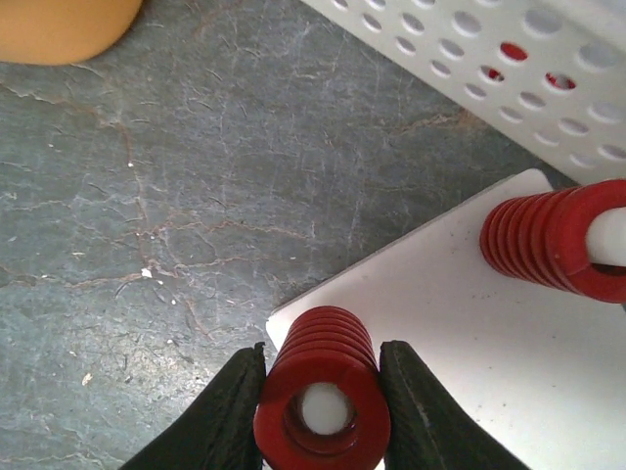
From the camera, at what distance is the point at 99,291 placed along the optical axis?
16.6 cm

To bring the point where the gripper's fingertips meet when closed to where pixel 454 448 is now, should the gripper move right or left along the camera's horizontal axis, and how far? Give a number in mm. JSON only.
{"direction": "right", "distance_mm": 18}

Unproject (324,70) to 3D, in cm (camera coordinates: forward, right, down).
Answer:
(15.9, 0.6, -6.8)

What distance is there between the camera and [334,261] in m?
0.159

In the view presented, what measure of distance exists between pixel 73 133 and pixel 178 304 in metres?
0.088

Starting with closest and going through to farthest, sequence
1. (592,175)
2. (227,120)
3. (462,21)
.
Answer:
(462,21)
(592,175)
(227,120)

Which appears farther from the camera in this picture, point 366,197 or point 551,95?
point 366,197

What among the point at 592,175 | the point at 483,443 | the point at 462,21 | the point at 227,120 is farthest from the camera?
the point at 227,120

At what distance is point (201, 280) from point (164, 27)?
110mm

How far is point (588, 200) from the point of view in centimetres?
8.9

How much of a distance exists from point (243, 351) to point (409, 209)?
98 mm

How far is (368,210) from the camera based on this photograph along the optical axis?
6.21 inches

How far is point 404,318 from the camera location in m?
0.143

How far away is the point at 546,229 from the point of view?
0.096m

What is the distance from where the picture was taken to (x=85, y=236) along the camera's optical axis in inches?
6.54

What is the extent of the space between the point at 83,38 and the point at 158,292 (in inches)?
4.04

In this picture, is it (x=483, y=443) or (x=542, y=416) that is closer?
(x=483, y=443)

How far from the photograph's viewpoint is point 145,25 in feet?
0.538

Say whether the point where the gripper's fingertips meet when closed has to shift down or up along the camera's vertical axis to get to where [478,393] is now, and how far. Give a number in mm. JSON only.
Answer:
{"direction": "down", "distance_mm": 27}

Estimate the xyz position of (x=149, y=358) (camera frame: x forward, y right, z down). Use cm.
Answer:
(16.4, -7.0, 5.5)

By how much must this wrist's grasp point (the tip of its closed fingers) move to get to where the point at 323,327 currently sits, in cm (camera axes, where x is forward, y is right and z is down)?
(1.2, 0.3, -0.6)

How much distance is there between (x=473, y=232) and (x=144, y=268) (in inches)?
5.36

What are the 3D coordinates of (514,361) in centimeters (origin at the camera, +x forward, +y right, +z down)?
(14.0, 7.6, 4.8)

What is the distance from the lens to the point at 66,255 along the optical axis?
0.547 ft

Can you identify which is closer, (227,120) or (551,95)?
(551,95)

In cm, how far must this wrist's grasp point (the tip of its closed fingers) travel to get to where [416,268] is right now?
6.4

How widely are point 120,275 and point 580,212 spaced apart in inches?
6.57
